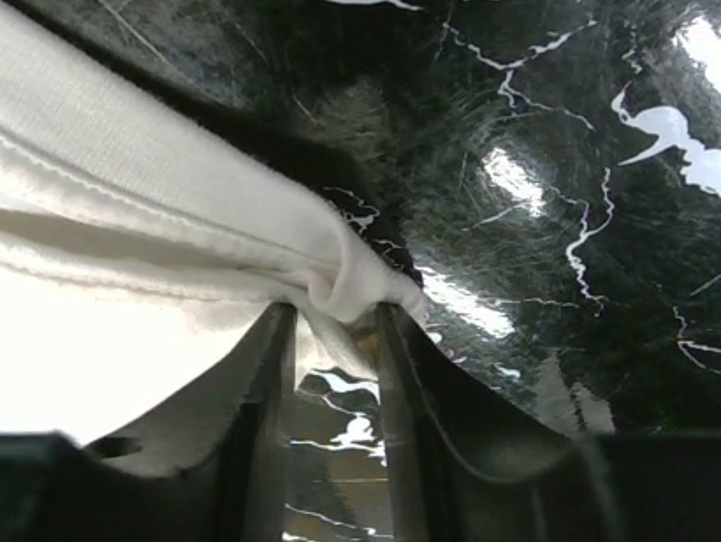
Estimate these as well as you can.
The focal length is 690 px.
So how far away from us is the surface at (51, 71) in this picture?
Options: 10.2 cm | 2.1 cm | 4.6 cm
Answer:
10.2 cm
So how far away from us is the surface at (171, 132) in this picture?
Options: 18.2 cm | 29.5 cm | 11.2 cm | 6.9 cm
Answer:
11.2 cm
So how far away from us is the surface at (447, 43) in this picture?
Options: 10.1 cm | 4.7 cm | 2.2 cm | 1.0 cm
Answer:
10.1 cm
So how far away from us is the surface at (473, 451) in this picture?
Options: 7.4 cm | 13.6 cm
Answer:
7.4 cm
So how far away from us is the surface at (294, 25) in this picture?
Options: 16.7 cm | 9.8 cm
Answer:
9.8 cm
So how far away from us is the surface at (50, 6) in this picture?
Options: 9.5 cm | 5.4 cm
Answer:
9.5 cm
Please compute the straight-line distance between the surface at (472, 141) and the surface at (51, 71).
Options: 6.8 cm | 12.7 cm
Answer:
6.8 cm
Checking: how far is the surface at (472, 141) from my camera right now?
Options: 41.5 cm | 6.2 cm | 11.7 cm | 22.1 cm
Answer:
11.7 cm
